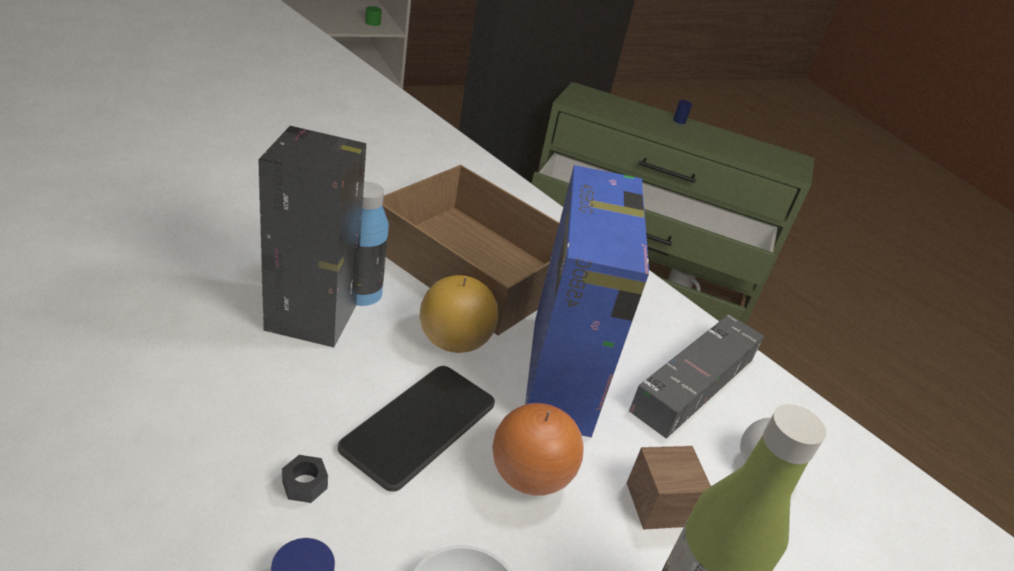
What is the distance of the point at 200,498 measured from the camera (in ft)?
1.958

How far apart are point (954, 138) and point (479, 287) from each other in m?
3.479

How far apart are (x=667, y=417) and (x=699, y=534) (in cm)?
23.6

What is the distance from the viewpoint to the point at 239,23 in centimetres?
134.2

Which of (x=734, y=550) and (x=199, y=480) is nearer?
(x=734, y=550)

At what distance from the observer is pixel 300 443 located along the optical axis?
0.654m

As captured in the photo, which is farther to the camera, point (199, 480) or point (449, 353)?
point (449, 353)

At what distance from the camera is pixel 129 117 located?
102.9cm

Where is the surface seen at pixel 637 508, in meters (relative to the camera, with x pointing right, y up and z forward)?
(0.111, -0.190, 0.656)

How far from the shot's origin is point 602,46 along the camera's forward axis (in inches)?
86.97

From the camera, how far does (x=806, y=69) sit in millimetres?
4157

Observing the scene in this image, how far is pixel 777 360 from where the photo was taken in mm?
2216

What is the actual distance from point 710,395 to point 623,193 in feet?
0.758

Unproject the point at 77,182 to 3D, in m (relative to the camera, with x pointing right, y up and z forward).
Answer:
(-0.498, 0.119, 0.894)

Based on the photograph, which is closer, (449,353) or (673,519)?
(673,519)

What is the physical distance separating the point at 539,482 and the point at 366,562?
0.145m

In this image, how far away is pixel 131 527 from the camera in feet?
1.864

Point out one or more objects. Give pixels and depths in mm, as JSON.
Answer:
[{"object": "phone", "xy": [415, 427], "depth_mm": 678}, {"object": "bin", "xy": [474, 235], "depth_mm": 941}]
